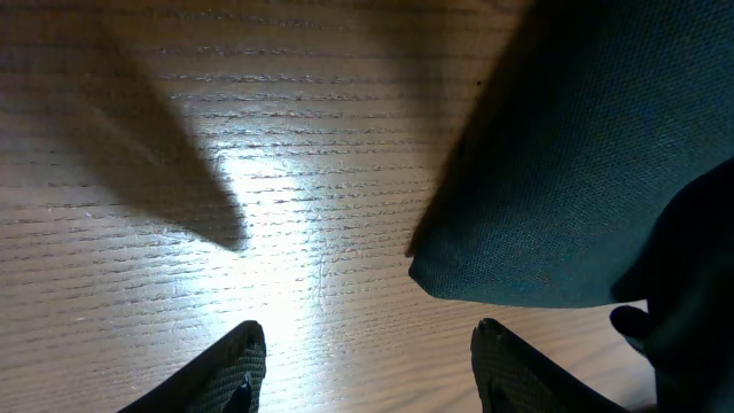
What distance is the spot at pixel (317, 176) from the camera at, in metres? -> 0.100 metres
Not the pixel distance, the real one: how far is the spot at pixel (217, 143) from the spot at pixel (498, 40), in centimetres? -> 7.5 centimetres
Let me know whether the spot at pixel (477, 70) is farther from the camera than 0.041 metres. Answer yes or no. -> Yes
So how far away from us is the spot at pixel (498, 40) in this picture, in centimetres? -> 9.6 centimetres
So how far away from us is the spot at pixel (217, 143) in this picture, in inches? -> 3.4 inches
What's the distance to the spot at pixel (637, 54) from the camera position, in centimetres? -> 8.2 centimetres
